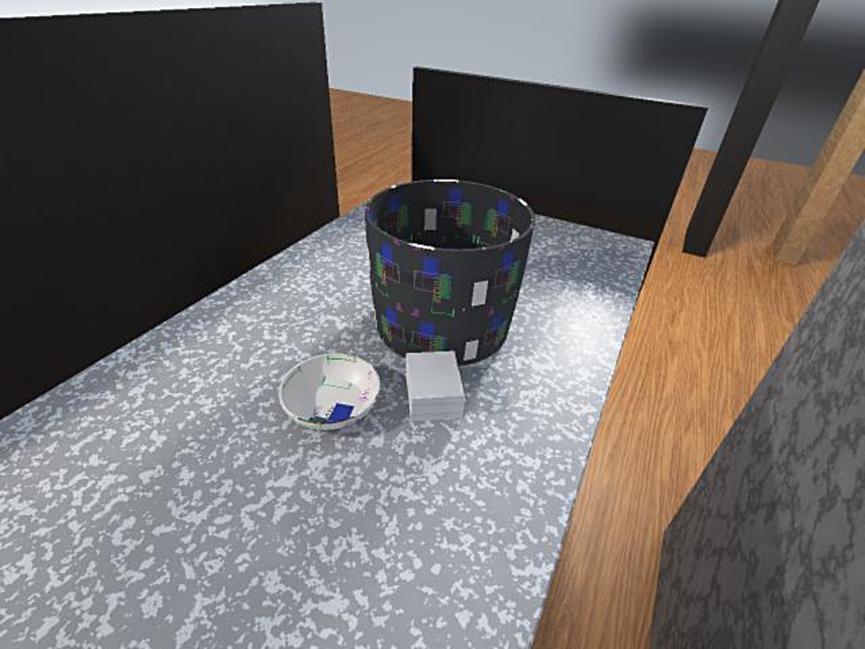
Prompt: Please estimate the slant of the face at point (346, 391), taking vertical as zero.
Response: 90 deg

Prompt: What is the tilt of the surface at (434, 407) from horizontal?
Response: 90 deg

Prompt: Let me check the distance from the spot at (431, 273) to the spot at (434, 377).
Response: 114 millimeters

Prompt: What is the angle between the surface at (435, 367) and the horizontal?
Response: 0 deg

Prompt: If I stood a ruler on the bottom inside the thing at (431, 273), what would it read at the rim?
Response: 163 millimeters

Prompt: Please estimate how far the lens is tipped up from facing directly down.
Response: 53 deg

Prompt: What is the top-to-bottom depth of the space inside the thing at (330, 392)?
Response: 25 millimeters

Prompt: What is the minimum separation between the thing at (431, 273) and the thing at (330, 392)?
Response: 55 millimeters

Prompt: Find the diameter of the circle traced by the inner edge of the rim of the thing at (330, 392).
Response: 103 millimeters

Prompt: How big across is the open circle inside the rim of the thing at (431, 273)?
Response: 192 millimeters

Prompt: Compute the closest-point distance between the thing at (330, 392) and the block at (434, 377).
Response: 32 millimeters

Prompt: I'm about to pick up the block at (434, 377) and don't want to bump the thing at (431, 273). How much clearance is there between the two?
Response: 9 millimeters

